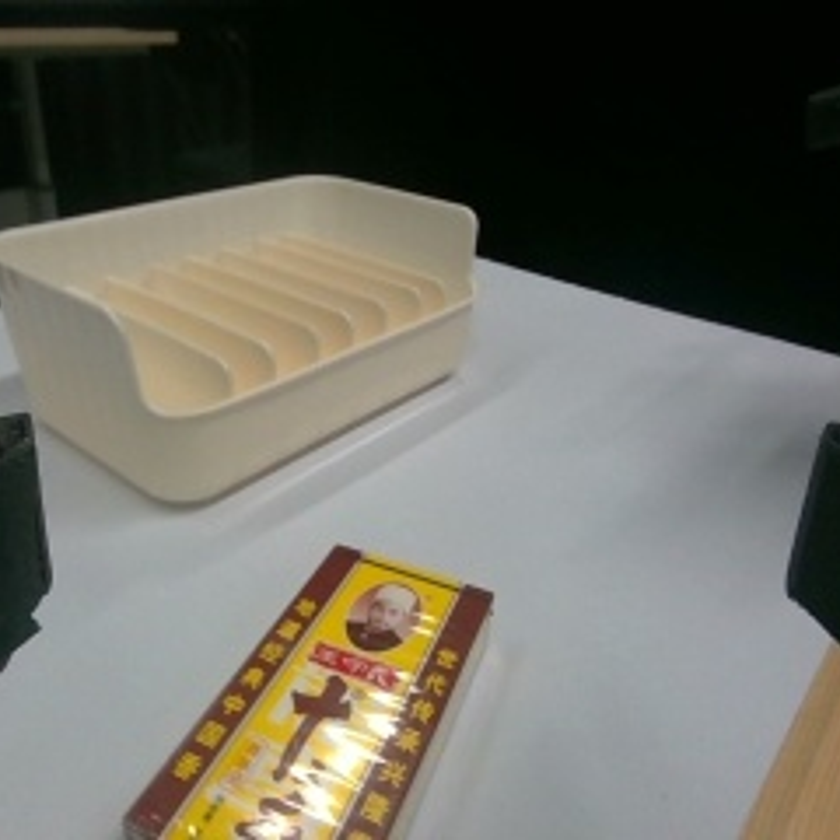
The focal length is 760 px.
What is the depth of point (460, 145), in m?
1.016
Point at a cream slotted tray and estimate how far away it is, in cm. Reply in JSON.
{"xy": [162, 362], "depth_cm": 33.6}
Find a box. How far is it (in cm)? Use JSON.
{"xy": [302, 761], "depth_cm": 19.5}
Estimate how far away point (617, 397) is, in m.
0.435
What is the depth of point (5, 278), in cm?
32.8
